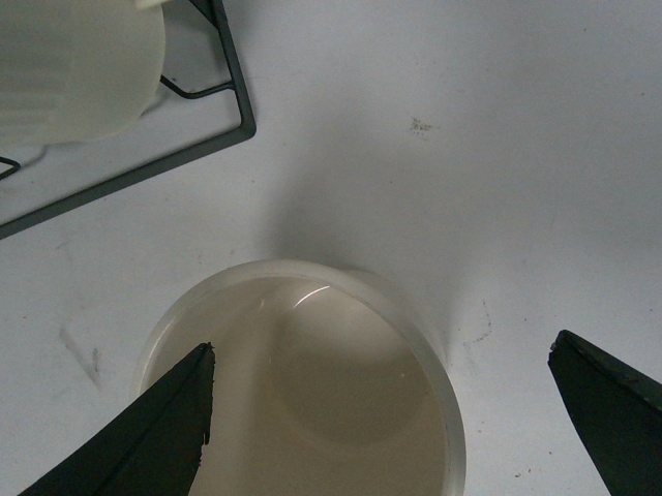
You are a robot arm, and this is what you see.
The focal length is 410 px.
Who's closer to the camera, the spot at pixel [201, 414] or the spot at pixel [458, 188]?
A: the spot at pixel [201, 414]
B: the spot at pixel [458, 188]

A

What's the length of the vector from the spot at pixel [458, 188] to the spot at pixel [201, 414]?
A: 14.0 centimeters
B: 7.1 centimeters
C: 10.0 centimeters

A

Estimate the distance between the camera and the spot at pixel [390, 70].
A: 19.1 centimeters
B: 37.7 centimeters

A

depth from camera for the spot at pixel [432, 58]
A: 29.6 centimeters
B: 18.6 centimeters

B

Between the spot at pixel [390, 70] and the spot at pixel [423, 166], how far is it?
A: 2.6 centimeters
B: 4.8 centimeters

B

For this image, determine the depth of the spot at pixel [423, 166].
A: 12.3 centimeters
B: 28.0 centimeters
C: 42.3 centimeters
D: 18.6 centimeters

D

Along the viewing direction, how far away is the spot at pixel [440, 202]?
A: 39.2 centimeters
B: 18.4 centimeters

B

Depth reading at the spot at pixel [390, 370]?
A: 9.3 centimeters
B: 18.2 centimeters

B

